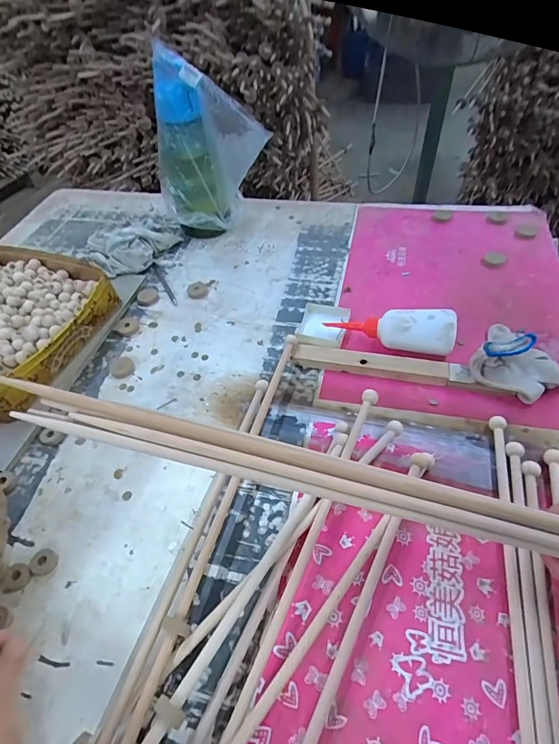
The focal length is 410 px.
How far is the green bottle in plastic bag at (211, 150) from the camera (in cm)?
74.0
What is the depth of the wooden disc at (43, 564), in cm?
43.5
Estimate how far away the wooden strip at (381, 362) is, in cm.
57.5
